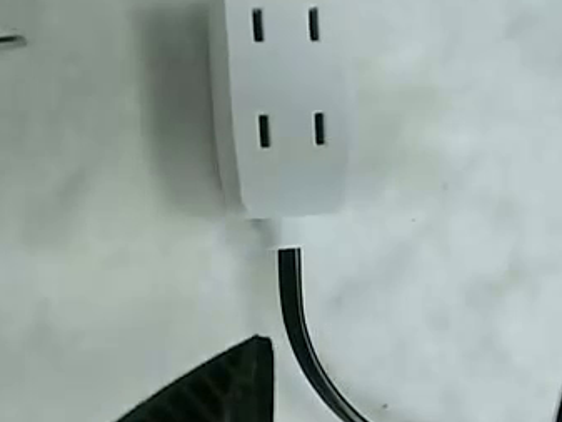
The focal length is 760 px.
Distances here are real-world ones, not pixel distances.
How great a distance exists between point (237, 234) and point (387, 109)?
4.9 cm

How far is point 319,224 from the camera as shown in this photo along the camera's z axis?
7.28 inches

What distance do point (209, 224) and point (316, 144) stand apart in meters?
0.03

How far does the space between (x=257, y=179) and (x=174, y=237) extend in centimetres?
2.9

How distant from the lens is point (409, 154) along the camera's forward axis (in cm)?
19.0

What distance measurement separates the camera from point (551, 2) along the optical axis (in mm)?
199

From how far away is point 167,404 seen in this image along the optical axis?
0.364 ft

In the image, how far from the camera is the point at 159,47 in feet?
0.58

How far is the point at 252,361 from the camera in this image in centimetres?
12.1

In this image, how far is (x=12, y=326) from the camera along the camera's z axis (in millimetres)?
170

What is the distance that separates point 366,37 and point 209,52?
0.127 ft

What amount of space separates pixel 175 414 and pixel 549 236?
12.5 centimetres

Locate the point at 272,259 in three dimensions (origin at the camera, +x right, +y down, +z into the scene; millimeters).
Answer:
(-2, 12, 182)

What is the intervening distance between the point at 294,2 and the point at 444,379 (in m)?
0.10

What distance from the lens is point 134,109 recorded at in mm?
177

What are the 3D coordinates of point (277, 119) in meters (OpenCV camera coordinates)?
(-0.001, -0.019, 0.162)

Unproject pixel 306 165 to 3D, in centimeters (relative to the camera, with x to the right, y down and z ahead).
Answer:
(0.5, -1.0, 16.2)

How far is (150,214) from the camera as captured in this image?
0.18 meters
